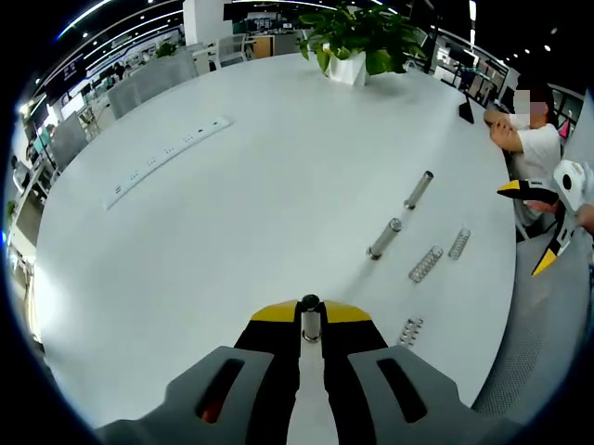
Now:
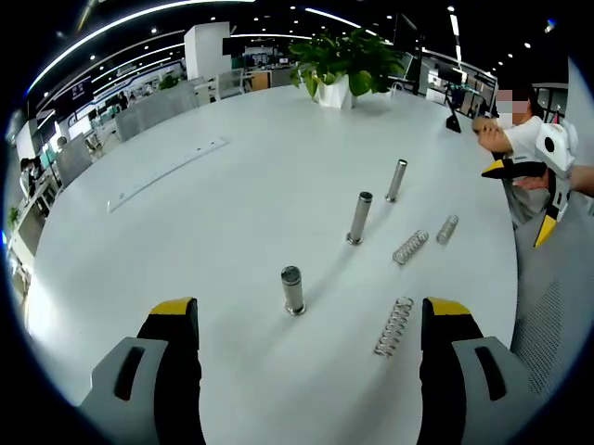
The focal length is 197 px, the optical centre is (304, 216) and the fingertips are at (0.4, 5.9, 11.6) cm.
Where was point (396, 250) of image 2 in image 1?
[413, 268]
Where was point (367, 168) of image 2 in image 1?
[384, 164]
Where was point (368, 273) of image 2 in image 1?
[385, 291]
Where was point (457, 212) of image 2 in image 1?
[469, 224]
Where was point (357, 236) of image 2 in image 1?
[378, 252]
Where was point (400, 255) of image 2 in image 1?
[417, 273]
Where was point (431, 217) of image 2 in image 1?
[444, 228]
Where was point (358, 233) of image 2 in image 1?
[379, 250]
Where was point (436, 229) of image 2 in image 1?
[449, 243]
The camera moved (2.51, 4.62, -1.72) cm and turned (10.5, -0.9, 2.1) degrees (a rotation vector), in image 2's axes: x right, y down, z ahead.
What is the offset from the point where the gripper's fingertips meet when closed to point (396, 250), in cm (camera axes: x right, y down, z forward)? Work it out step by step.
In image 1: (413, 268)
Lens distortion: too large to triangulate
Depth by eye: about 17.8 cm
Right of the camera: about 9.1 cm
Down from the camera: about 3.4 cm
Offset = (right, down, depth) - fingertips = (9.1, 3.4, 17.8) - (0.4, 5.9, 11.6) = (8.7, -2.5, 6.2) cm
Between the fingers? no
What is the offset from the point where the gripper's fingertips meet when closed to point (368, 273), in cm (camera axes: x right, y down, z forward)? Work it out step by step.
In image 1: (385, 291)
Lens distortion: too large to triangulate
Depth by eye: about 17.1 cm
Right of the camera: about 5.9 cm
Down from the camera: about 5.3 cm
Offset = (right, down, depth) - fingertips = (5.9, 5.3, 17.1) - (0.4, 5.9, 11.6) = (5.5, -0.6, 5.5) cm
Between the fingers? no
